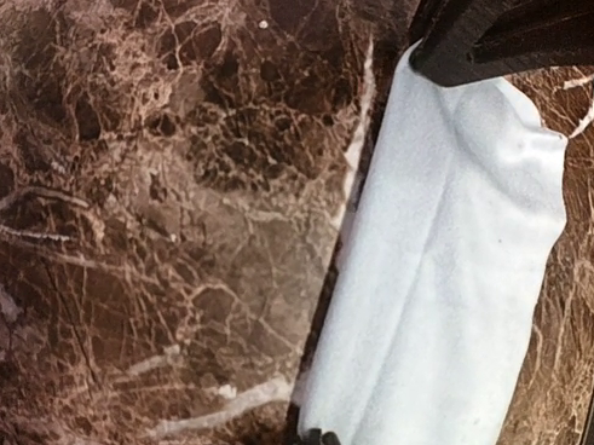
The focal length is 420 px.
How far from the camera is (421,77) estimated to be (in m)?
0.12

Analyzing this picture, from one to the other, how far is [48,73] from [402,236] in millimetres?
106

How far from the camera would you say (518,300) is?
0.380 feet

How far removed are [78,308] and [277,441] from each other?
2.31 inches

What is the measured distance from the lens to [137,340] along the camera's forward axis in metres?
0.09

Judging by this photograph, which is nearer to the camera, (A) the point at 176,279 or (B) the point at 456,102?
(A) the point at 176,279

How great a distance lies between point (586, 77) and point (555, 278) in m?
0.09

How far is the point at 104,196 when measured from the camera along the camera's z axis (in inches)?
3.67

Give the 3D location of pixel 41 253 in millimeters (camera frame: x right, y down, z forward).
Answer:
(-62, 7, 87)

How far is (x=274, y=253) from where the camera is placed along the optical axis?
3.99 inches

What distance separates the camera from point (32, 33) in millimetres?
93

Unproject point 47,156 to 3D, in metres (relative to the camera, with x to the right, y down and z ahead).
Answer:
(-0.063, -0.017, 0.091)

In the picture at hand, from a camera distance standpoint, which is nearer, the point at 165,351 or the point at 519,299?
the point at 165,351

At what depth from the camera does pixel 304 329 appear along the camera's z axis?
0.329ft

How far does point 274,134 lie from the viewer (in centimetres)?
10.6

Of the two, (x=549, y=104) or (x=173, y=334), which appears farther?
(x=549, y=104)

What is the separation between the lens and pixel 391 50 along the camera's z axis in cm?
11.9

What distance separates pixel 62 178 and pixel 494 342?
5.03 inches

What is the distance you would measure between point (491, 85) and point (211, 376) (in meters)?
0.12

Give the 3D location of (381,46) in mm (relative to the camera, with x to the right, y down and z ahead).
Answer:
(26, -54, 118)

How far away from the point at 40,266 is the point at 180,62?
0.06 metres
